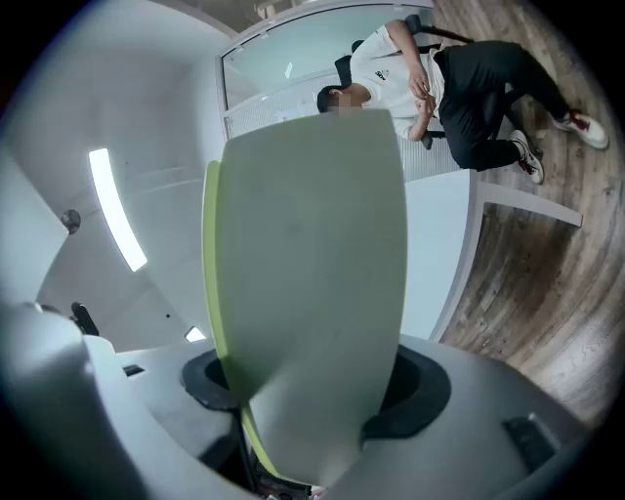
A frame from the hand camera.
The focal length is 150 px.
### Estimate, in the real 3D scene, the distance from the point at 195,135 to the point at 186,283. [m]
2.07

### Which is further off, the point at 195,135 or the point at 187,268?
point at 187,268

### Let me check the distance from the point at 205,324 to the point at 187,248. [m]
1.29

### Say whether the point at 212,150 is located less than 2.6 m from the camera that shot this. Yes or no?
Yes.

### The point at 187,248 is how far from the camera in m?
1.84

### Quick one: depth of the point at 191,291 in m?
1.88

